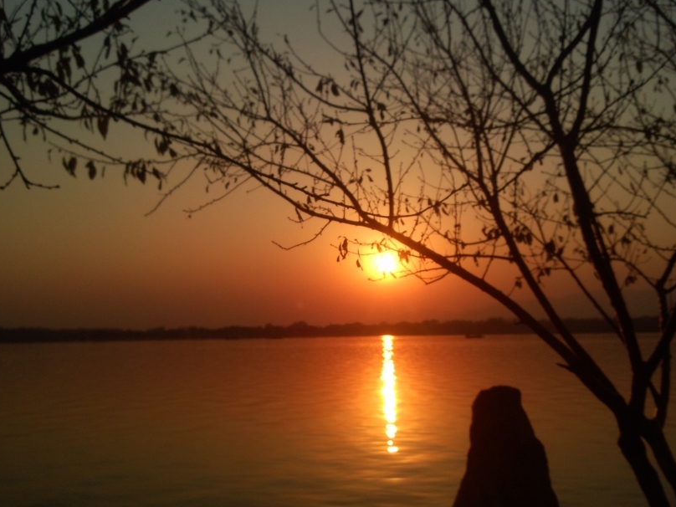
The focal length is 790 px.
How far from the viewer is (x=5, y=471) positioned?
16932mm

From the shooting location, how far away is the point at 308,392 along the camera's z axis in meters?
35.5

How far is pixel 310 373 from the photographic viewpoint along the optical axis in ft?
171

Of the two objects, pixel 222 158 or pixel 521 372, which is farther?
pixel 521 372

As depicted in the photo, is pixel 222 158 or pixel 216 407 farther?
pixel 216 407

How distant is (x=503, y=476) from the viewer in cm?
785

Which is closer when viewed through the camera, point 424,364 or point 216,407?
point 216,407

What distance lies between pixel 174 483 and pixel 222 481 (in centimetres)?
94

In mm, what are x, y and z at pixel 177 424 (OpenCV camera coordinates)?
(-4894, 5231, 24182)

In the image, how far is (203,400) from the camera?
32031 mm

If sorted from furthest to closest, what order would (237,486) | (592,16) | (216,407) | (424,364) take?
(424,364) → (216,407) → (237,486) → (592,16)

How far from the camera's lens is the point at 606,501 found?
13103 mm

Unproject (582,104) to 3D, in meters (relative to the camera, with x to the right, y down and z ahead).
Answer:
(1.94, -1.17, 6.30)

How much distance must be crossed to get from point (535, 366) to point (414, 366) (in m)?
11.1

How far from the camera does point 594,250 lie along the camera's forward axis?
20.7 ft

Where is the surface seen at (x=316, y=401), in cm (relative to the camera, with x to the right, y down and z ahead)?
(-84, 585, 3131)

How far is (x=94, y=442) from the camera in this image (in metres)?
20.7

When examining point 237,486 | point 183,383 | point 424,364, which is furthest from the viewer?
point 424,364

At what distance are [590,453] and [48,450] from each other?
42.7 feet

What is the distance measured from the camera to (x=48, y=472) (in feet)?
54.9

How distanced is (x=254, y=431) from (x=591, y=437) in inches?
362

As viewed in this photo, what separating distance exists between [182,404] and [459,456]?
50.2 feet

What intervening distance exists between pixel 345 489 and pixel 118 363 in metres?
60.5
